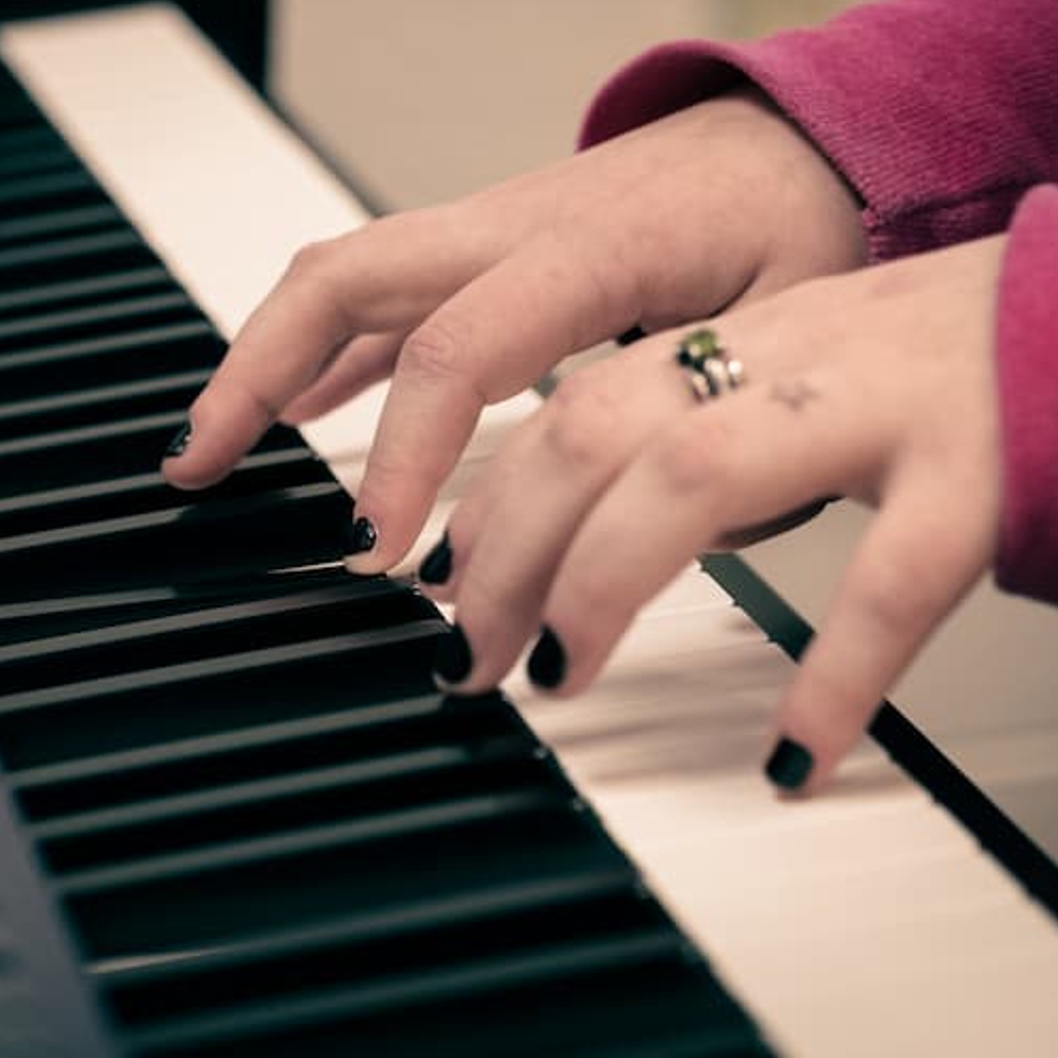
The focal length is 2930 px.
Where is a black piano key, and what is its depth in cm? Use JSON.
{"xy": [332, 872], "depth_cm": 46.8}
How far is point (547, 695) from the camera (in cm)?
50.1
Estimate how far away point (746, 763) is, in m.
0.49
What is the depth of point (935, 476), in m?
0.48
